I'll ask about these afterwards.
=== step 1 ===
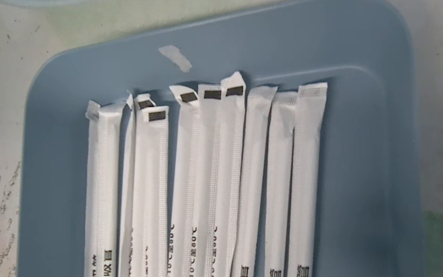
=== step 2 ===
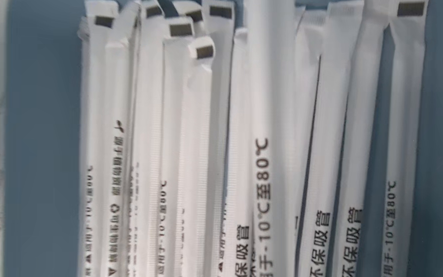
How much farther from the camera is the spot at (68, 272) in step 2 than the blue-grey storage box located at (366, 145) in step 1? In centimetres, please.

2.7 cm

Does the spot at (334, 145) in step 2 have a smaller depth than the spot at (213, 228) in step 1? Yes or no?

Yes

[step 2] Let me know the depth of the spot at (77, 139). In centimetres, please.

18.9 cm

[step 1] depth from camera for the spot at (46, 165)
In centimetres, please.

19.3 cm

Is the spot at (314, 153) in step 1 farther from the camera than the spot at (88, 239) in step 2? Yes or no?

No

